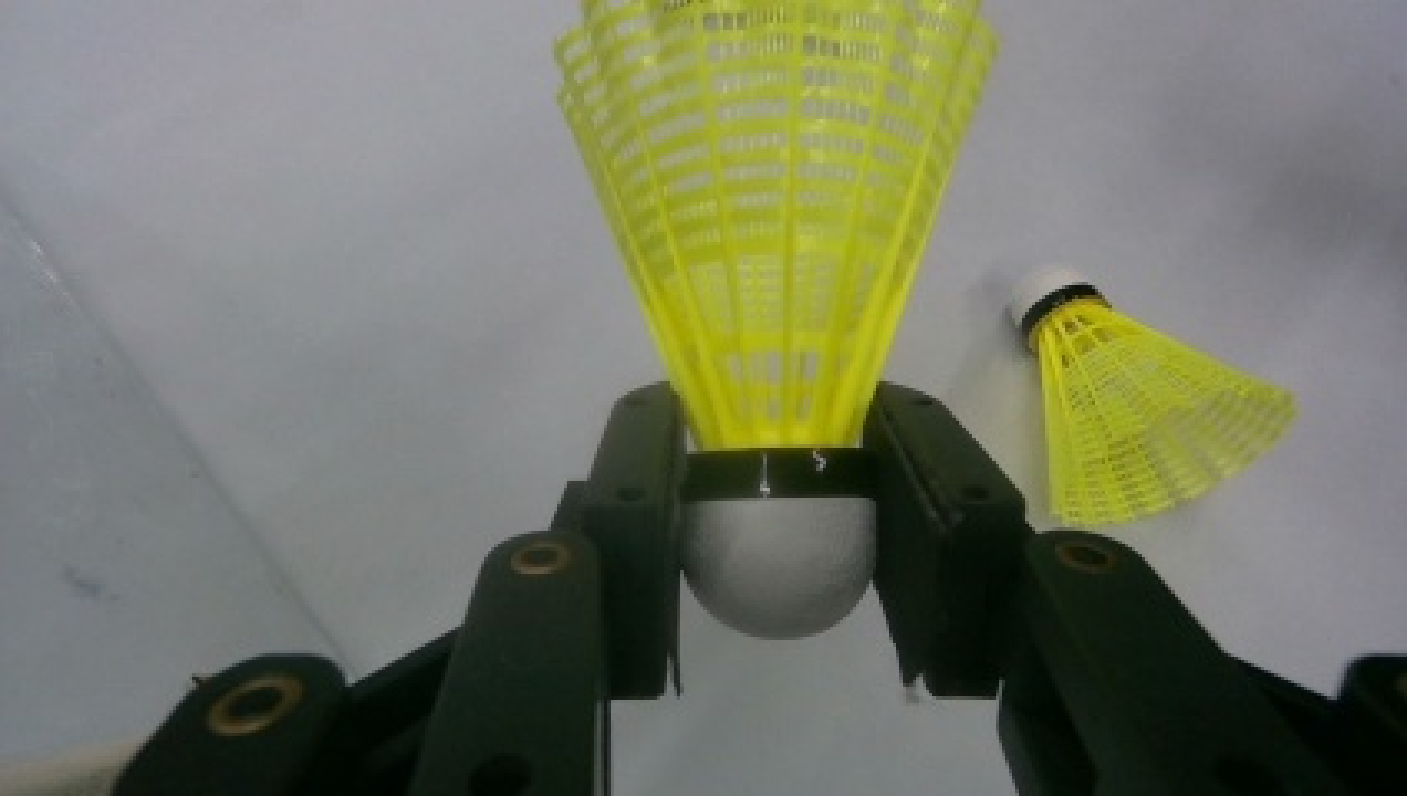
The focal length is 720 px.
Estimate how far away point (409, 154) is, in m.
0.241
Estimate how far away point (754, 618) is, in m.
0.087
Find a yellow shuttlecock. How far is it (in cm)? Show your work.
Position in the image: (1126, 462)
Opposite edges: (1061, 518), (1164, 336)
Span in pixels = √((1164 - 1061)² + (518 - 336)²) = 209 px
Physical span ≈ 5.9 cm
Depth = focal length · physical span / span in pixels = 720 · 5.9 / 209 = 20.3 cm
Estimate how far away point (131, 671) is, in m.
0.169
